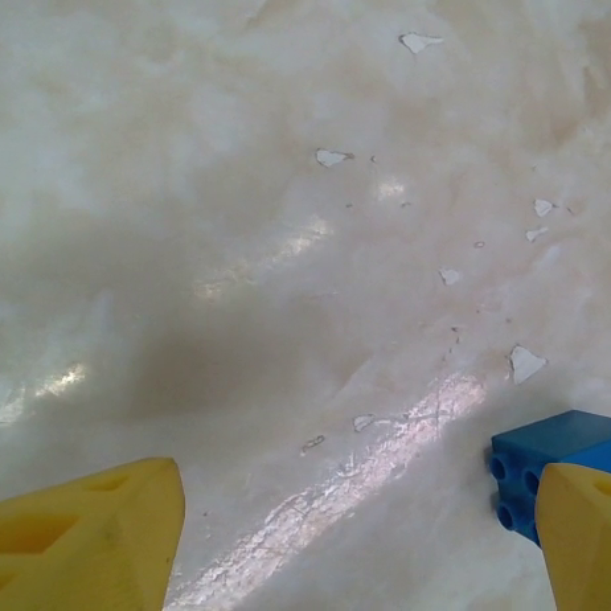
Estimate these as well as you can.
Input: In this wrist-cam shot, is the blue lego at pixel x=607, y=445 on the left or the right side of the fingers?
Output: right
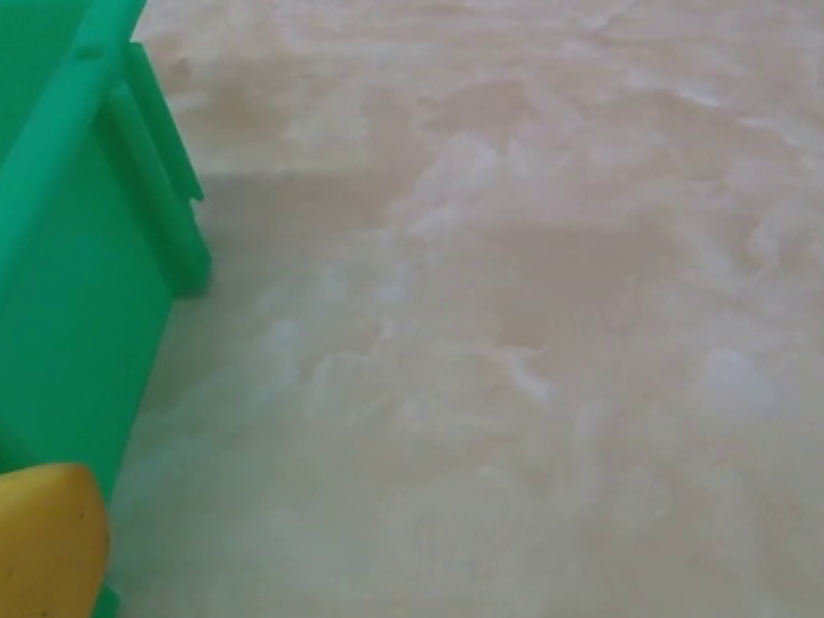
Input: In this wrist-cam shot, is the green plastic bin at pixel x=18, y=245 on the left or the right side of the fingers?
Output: left
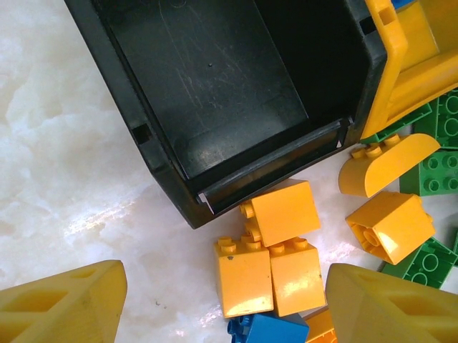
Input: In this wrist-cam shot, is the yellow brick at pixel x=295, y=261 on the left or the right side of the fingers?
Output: right
